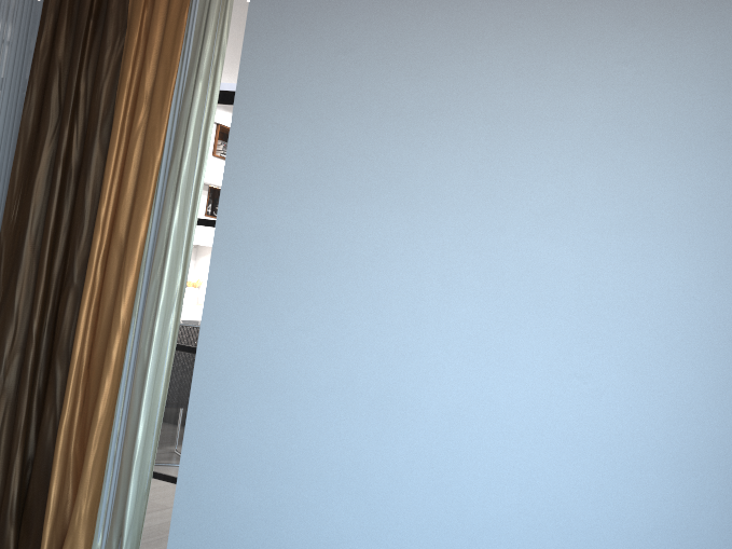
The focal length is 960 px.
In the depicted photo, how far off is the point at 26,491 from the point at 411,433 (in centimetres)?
160

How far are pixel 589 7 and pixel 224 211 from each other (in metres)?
1.49

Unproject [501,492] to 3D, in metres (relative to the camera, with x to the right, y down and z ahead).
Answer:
(0.44, 0.70, 3.04)

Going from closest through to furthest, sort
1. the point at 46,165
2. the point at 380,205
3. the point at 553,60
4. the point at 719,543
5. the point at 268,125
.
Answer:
the point at 719,543 < the point at 553,60 < the point at 380,205 < the point at 268,125 < the point at 46,165

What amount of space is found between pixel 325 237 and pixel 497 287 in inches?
26.2

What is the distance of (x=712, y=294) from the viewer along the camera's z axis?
2811 millimetres

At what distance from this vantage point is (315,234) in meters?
3.41

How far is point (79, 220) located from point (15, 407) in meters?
0.77

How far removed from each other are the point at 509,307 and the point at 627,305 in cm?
38

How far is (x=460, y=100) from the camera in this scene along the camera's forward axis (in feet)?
10.5

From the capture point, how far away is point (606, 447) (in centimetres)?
291

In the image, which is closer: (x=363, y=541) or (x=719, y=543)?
(x=719, y=543)

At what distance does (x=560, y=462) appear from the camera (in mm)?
2970

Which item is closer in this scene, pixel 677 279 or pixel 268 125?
pixel 677 279

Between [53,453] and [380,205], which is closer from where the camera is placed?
[380,205]

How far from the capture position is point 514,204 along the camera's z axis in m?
3.10

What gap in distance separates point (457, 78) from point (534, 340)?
0.92m

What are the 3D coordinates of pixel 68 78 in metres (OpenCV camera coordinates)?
(-1.15, -0.76, 3.76)

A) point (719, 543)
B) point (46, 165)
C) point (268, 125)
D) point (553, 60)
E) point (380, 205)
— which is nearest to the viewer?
point (719, 543)

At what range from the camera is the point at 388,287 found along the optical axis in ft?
10.7

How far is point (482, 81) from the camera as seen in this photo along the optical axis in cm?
318

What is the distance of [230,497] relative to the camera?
348 cm

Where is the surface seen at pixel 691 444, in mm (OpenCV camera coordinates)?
(970, 507, 2804)
